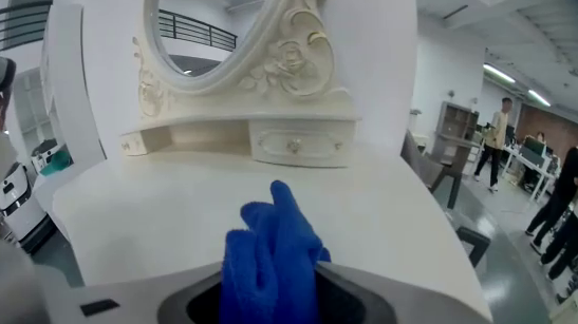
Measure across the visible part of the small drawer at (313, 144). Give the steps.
Real size ≈ 16.6 cm
Opposite edges: (252, 144), (351, 144)
Size in the image = 351 - 252 = 99 px
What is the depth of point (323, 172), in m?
0.247
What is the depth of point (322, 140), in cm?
23.1
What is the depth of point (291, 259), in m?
0.076
